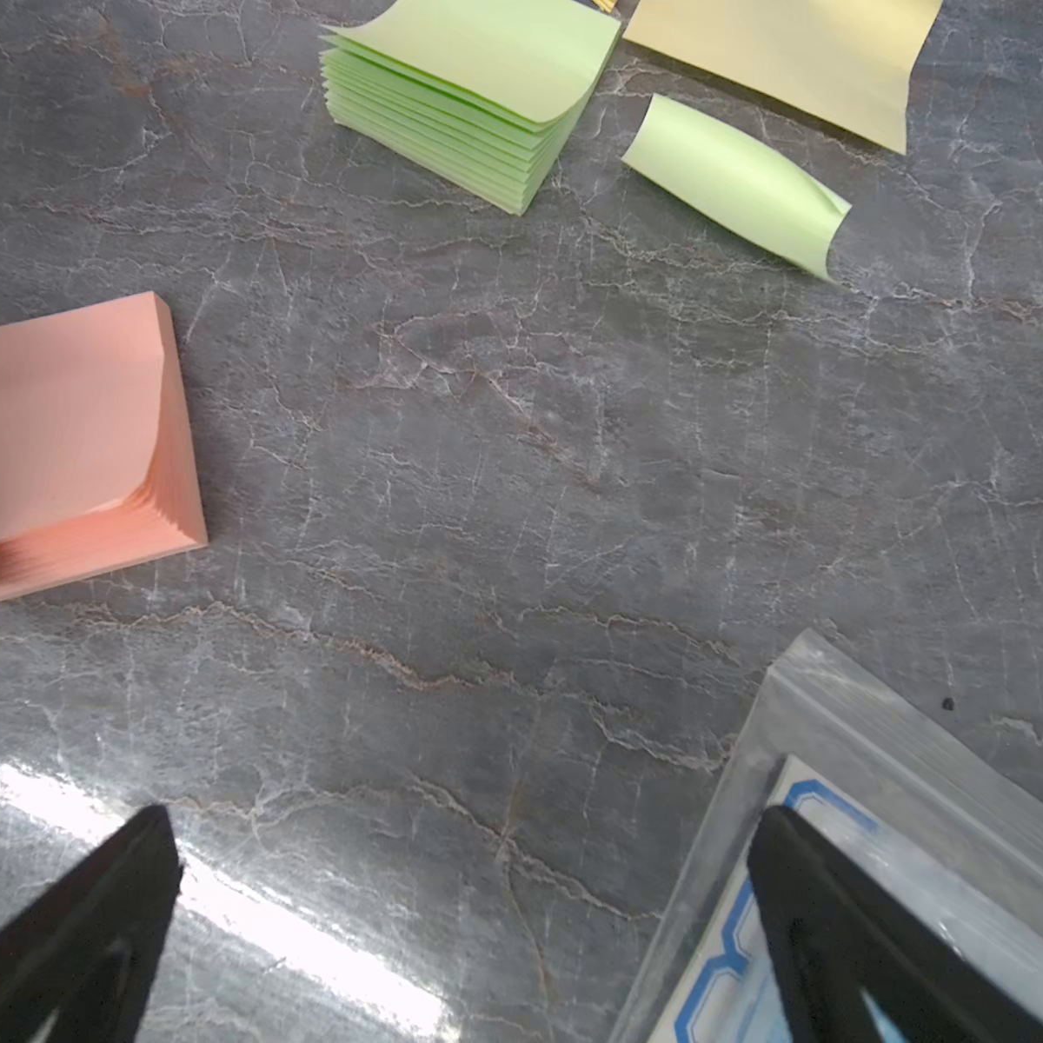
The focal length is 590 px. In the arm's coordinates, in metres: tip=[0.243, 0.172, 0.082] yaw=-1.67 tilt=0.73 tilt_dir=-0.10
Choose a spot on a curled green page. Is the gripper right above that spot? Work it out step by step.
Curled green page: at (693, 154)
Spot straight below the gripper: (462, 771)
Error right in the image ~ 0.078 m
Error up in the image ~ 0.192 m
Image right, in the arm's axes = (cos(yaw), sin(yaw)) = (cos(-1.67), sin(-1.67)) = (-0.099, -0.995)
Image up, in the arm's axes = (-sin(yaw), cos(yaw)) = (0.995, -0.099)
Move = error right * image right + error up * image up = 0.078 * (-0.099, -0.995) + 0.192 * (0.995, -0.099) = (0.183, -0.097) m
Goal = tip + move = (0.243, 0.172) + (0.183, -0.097) = (0.426, 0.075) m
Distance to move = sqrt(0.183**2 + (-0.097)**2) = 0.207 m
Lined up (within 0.02 m)? 0.207 >= 0.02, so no
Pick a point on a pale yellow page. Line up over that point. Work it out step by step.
Pale yellow page: at (826, 56)
Spot straight below the gripper: (462, 771)
Error right in the image ~ 0.134 m
Error up in the image ~ 0.237 m
Image right, in the arm's axes = (cos(yaw), sin(yaw)) = (cos(-1.67), sin(-1.67)) = (-0.099, -0.995)
Image up, in the arm's axes = (-sin(yaw), cos(yaw)) = (0.995, -0.099)
Move = error right * image right + error up * image up = 0.134 * (-0.099, -0.995) + 0.237 * (0.995, -0.099) = (0.223, -0.157) m
Goal = tip + move = (0.243, 0.172) + (0.223, -0.157) = (0.466, 0.015) m
Distance to move = sqrt(0.223**2 + (-0.157)**2) = 0.273 m
Lined up before moving (within 0.02 m)? 0.273 >= 0.02, so no
